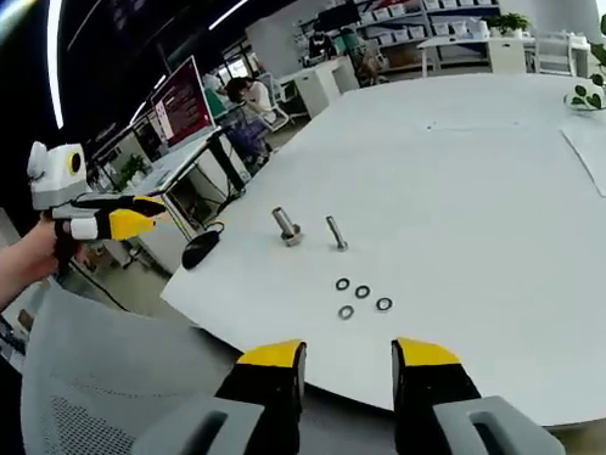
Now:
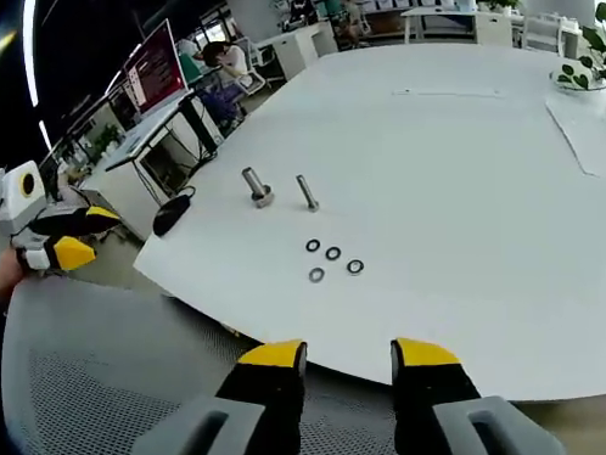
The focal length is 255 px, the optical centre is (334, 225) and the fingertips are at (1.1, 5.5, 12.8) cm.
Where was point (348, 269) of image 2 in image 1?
[378, 307]
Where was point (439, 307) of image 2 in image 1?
[465, 339]
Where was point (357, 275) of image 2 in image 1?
[386, 312]
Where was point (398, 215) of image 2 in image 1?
[425, 252]
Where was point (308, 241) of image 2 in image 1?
[338, 280]
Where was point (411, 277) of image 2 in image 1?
[438, 313]
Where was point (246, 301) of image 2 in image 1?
[275, 336]
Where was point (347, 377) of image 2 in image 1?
[363, 408]
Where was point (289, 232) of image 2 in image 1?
[318, 272]
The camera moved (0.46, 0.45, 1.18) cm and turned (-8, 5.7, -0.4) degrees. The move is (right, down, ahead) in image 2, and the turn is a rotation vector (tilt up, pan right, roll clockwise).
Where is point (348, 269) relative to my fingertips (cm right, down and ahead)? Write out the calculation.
Match in image 1: (378, 307)
Lens distortion: small
Without the rotation = (378, 307) rotated by (8, -5.7, 0.4) degrees = (351, 269)
Shift in x = 351 − 348 = 3 px, too small to triangulate
Estimated depth ≈ 28.4 cm
Right of the camera = (x − centre x) × depth ÷ focal length = (348 − 334) × 28.4 ÷ 255 = 1.6 cm
Down from the camera = (y − centre y) × depth ÷ focal length = (269 − 225) × 28.4 ÷ 255 = 4.9 cm
From the fingertips = (right, down, depth) − fingertips = (1.6, 4.9, 28.4) − (1.1, 5.5, 12.8) = (0.5, -0.6, 15.6) cm
Between the fingers? no
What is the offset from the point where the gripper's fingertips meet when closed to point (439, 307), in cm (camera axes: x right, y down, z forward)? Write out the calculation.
Match in image 1: (465, 339)
Lens distortion: too large to triangulate
Estimated depth ≈ 22.5 cm
Right of the camera ≈ 10.3 cm
Down from the camera ≈ 8.0 cm
From the fingertips = (right, down, depth) − fingertips = (10.3, 8.0, 22.5) − (1.1, 5.5, 12.8) = (9.2, 2.5, 9.7) cm
Between the fingers? no
